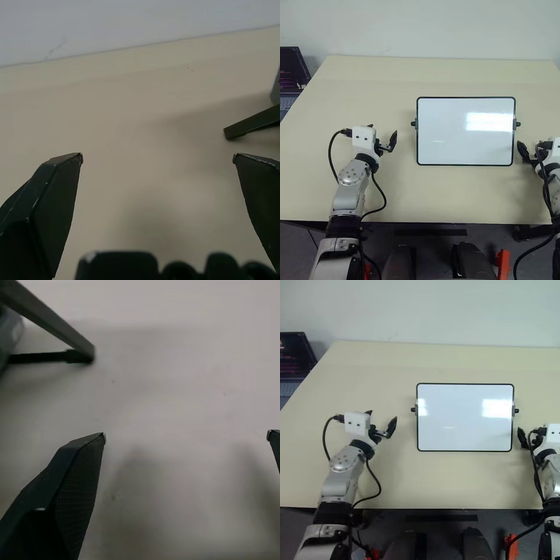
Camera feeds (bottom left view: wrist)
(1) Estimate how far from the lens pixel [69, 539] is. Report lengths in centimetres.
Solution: 6.7cm
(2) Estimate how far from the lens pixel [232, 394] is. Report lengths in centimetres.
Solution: 14.4cm
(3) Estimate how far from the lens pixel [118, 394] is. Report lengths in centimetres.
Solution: 15.3cm
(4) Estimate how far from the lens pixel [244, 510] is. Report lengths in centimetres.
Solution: 9.9cm
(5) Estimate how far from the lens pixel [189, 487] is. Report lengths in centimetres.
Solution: 11.0cm
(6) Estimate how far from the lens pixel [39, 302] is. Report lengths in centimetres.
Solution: 12.0cm
